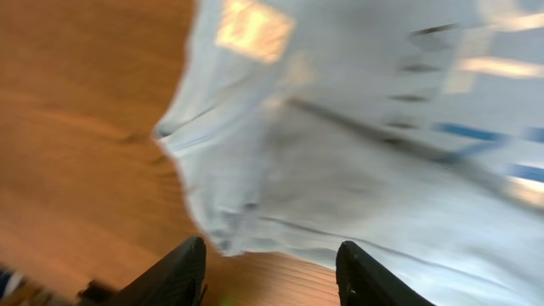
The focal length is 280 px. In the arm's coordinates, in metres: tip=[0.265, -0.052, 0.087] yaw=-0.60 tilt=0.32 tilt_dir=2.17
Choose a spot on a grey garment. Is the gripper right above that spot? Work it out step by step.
Grey garment: pixel (310, 173)
Spot straight below the gripper: (314, 159)
Offset right in the picture ≈ -0.002 m
Offset up in the picture ≈ -0.011 m
Picture right, in the arm's axes = (cos(yaw), sin(yaw)) = (cos(-0.60), sin(-0.60)) = (0.825, -0.565)
Picture up, in the arm's axes = (-sin(yaw), cos(yaw)) = (0.565, 0.825)
Move = offset right × picture right + offset up × picture up = -0.002 × (0.825, -0.565) + (-0.011) × (0.565, 0.825) = (-0.008, -0.008) m
Target = tip + move = (0.265, -0.052) + (-0.008, -0.008) = (0.257, -0.060) m
Distance to move = √((-0.008)² + (-0.008)²) = 0.011 m
Lined up (within 0.02 m)? 0.011 < 0.02, so yes
